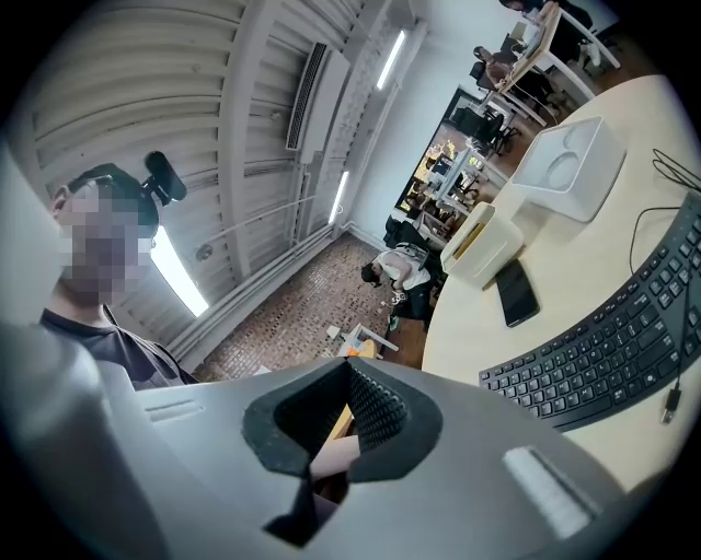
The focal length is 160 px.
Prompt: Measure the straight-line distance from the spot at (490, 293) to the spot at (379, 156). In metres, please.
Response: 4.45 m

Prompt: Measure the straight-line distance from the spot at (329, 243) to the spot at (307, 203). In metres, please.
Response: 1.56 m

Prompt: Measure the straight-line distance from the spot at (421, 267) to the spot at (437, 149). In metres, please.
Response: 3.53 m

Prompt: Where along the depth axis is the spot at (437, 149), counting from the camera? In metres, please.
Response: 3.06 m

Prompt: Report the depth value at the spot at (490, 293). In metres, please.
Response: 0.35 m

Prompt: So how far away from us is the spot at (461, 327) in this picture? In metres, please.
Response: 0.40 m

